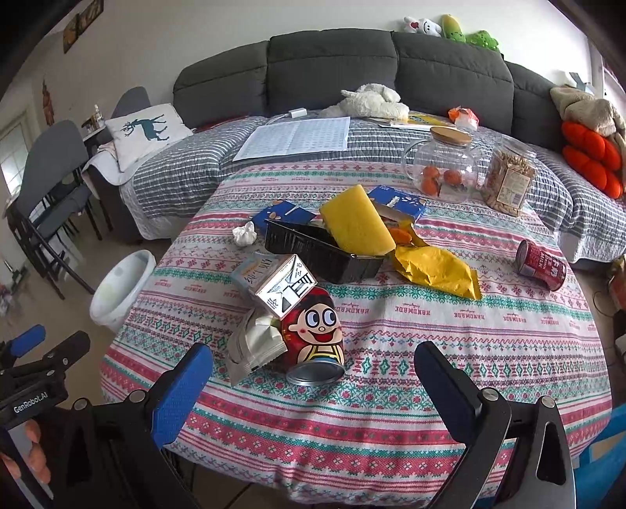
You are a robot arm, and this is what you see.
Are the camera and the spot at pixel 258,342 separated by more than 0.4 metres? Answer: nope
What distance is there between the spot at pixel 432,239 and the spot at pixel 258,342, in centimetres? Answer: 27.7 centimetres
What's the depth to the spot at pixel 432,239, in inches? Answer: 12.7 inches
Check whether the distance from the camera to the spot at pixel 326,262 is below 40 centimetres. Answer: yep
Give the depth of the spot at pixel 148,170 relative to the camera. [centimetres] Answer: 65.4 centimetres
